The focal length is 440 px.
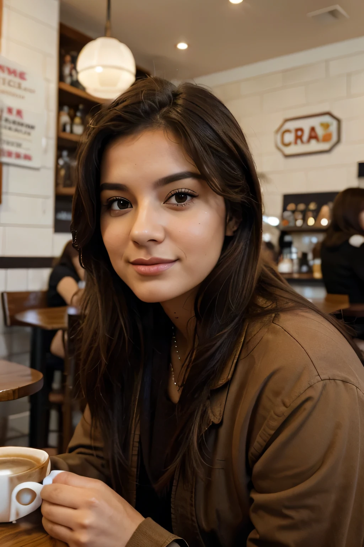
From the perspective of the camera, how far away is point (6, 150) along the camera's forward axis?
3.11m

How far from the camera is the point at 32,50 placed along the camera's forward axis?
128 inches

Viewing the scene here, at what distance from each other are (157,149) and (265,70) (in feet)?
14.6

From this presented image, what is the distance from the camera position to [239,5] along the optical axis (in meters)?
3.57

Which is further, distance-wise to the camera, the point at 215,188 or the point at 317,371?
the point at 215,188

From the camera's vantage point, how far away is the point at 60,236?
3.59 meters

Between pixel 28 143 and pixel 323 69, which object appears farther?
pixel 323 69

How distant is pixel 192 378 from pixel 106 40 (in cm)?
253

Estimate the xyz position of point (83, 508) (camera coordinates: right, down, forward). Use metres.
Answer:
(-0.14, 0.34, 0.64)

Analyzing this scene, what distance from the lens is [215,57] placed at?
4578 mm

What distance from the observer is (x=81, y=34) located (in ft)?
12.6

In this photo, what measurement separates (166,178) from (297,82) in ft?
14.2

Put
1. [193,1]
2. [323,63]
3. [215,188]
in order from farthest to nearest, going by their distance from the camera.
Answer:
1. [323,63]
2. [193,1]
3. [215,188]

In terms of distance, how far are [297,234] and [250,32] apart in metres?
2.01

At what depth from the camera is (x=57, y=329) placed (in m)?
2.58

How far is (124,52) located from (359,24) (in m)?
2.40

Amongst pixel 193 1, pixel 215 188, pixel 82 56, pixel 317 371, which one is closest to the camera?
pixel 317 371

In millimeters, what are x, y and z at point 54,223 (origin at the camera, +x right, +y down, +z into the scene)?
(-1014, -396, 3516)

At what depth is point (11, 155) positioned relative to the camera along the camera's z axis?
3.13m

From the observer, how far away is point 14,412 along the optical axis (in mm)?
3273

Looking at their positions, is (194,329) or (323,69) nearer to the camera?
(194,329)

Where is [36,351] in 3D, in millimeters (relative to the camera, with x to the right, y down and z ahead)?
(-811, 434, 2475)

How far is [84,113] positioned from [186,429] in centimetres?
379
